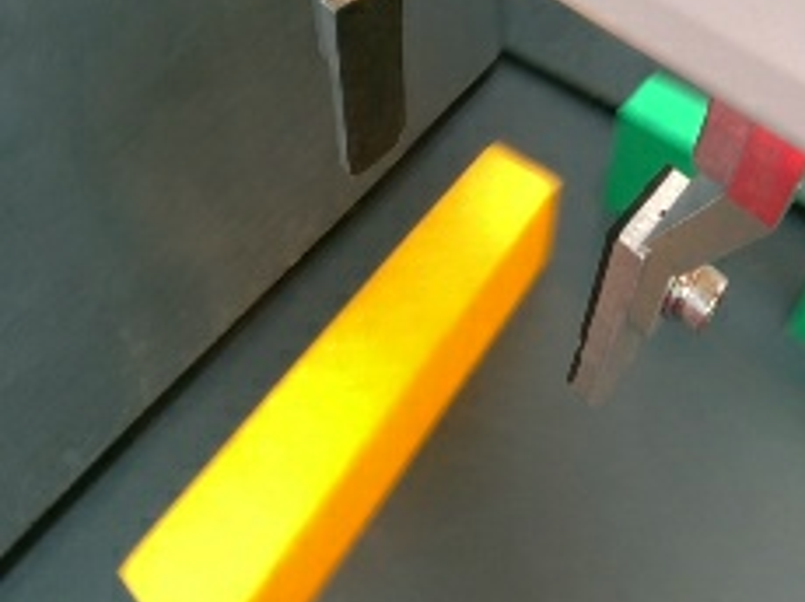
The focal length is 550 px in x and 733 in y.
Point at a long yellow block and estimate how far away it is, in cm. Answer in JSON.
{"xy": [250, 544], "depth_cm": 16.7}
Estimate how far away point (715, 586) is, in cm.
19.7
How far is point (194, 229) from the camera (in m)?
0.237
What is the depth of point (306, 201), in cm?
26.9
